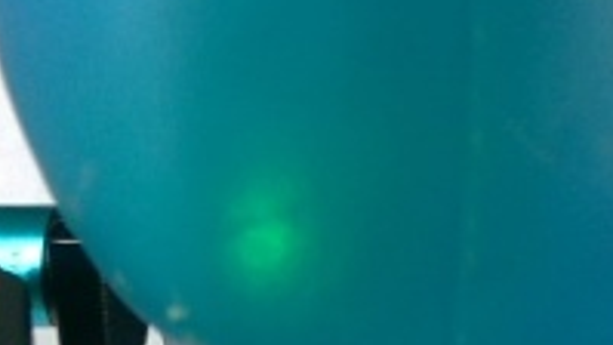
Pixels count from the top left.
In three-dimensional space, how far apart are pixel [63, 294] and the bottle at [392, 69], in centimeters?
5.4

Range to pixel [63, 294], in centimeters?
8.3

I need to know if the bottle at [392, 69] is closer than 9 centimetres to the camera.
yes

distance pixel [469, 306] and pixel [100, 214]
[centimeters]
3.2

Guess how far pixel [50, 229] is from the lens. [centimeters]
8.4

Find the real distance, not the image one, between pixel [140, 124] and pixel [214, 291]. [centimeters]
1.5

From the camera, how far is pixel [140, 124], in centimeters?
5.2

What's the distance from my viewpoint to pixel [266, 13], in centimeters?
4.9

